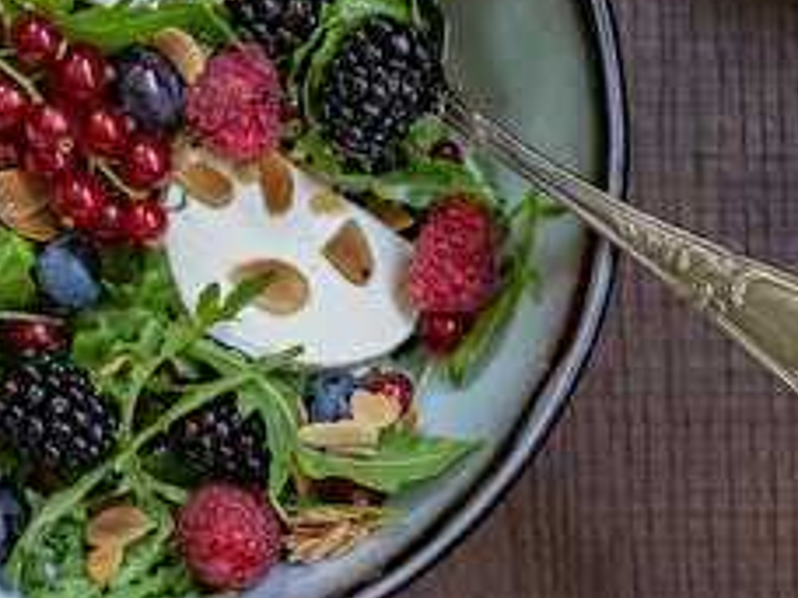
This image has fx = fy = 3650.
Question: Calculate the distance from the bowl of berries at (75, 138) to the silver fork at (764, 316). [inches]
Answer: 5.3 inches

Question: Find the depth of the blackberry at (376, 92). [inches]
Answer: 26.2 inches

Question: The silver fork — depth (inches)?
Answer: 24.7 inches

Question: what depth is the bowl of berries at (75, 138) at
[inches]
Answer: 26.7 inches

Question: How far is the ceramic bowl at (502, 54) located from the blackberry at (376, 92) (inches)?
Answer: 1.3 inches

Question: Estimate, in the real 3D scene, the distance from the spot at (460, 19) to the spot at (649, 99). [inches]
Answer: 2.0 inches

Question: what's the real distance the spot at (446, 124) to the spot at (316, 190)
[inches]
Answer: 1.1 inches

